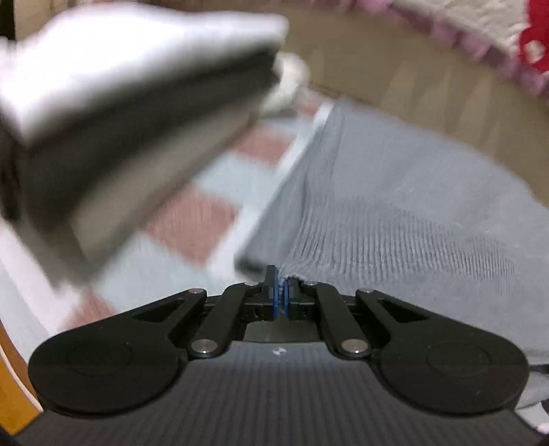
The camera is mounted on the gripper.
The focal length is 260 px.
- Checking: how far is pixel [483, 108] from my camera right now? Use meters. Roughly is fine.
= 0.31
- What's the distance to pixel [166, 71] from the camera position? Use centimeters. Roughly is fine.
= 16
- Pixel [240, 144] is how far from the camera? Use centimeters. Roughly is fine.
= 29
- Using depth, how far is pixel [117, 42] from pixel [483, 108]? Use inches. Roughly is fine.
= 20
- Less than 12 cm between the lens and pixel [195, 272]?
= Nope.
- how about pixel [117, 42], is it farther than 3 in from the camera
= Yep.
